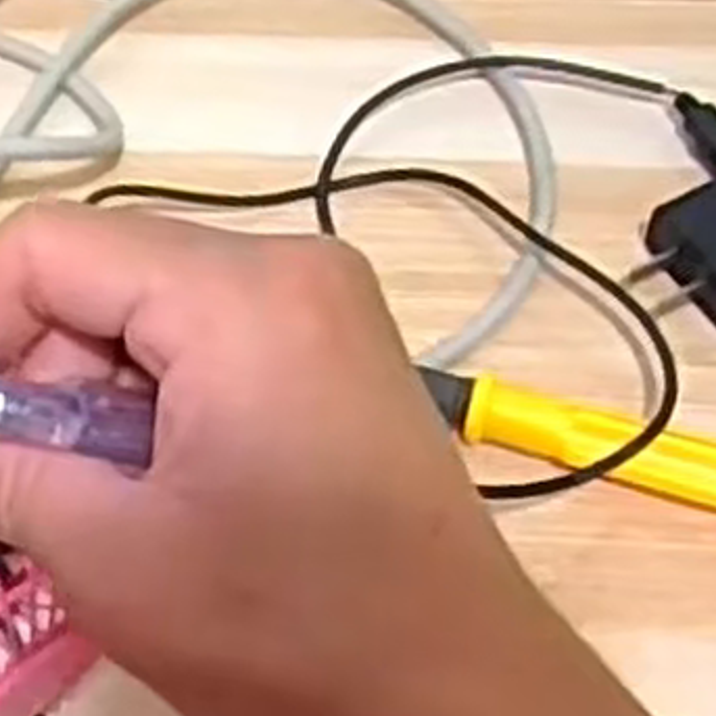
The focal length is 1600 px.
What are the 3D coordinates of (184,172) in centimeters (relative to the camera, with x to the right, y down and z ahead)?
(-5.4, -5.7, 49.2)

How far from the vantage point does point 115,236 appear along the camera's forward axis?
0.788ft

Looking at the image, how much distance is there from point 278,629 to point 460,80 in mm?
318

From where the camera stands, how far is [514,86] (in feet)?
1.691

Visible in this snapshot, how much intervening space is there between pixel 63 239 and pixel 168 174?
0.252 meters

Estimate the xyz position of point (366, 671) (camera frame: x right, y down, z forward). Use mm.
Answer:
(1, 45, 231)

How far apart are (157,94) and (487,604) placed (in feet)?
1.046

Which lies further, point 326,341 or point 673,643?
point 673,643

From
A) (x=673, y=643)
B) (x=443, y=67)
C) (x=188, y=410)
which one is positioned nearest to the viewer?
(x=188, y=410)

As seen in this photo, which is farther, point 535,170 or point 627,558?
point 535,170

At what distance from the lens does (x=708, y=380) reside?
0.454m

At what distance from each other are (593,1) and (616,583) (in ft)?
0.707

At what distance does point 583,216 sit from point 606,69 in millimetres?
59

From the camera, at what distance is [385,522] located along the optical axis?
0.230m

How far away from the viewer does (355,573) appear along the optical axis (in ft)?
0.754

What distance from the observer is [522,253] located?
47.0cm

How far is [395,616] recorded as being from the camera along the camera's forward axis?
23.1 centimetres

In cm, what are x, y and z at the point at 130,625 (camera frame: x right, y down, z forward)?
(-3.4, 4.0, 23.6)

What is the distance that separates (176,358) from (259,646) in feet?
0.143

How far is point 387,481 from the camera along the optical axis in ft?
0.760

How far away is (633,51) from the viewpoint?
52.4cm

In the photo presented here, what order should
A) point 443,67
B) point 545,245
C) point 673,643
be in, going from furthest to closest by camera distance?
point 443,67 → point 545,245 → point 673,643
